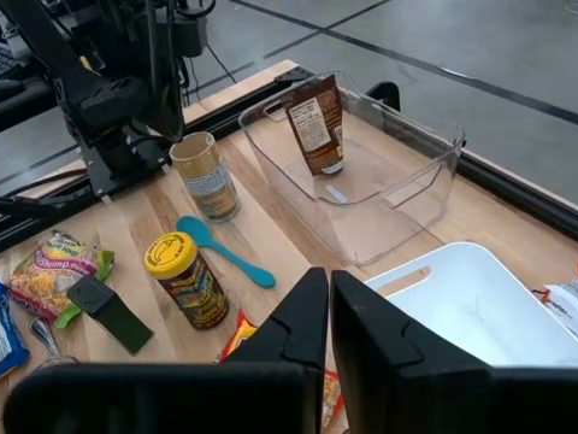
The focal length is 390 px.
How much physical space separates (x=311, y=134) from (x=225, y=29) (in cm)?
408.3

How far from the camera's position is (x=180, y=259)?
355 millimetres

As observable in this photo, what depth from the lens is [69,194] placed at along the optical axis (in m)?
0.67

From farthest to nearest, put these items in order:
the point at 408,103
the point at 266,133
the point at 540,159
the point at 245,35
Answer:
the point at 245,35
the point at 408,103
the point at 540,159
the point at 266,133

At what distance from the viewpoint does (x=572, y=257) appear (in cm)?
38.6

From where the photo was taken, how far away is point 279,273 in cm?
45.9

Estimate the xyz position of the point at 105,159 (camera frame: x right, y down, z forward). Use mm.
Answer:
(-296, -92, 633)

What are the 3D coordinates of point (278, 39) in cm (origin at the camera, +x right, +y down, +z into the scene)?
(-9.3, -163.2, 359.6)

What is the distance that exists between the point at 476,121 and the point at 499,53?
0.80 metres

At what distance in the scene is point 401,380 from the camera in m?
0.05

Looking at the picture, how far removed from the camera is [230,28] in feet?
13.44

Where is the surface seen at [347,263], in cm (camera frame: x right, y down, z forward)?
(6.7, 5.3, 44.7)

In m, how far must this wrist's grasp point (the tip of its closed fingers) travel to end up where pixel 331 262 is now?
0.35

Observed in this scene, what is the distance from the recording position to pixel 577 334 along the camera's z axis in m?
0.29

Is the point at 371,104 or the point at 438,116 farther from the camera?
the point at 438,116

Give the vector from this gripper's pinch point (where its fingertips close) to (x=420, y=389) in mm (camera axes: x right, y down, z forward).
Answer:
(5, 3, -60)

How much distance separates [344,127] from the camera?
64.0 centimetres

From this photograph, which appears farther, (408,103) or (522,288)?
(408,103)

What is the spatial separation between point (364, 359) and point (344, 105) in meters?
0.64

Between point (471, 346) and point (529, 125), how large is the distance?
2.05 metres

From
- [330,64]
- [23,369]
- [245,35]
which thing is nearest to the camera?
[23,369]

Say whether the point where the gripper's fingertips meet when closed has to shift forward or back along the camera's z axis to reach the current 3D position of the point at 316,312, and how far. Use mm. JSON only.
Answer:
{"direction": "back", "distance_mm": 33}

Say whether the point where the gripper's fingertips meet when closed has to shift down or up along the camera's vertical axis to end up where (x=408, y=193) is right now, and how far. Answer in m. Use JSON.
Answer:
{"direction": "up", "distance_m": 0.042}

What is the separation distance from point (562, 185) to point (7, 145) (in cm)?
367.7

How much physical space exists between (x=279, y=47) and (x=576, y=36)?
7.184 feet

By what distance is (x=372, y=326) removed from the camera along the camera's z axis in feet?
0.23

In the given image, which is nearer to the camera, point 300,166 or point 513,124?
point 300,166
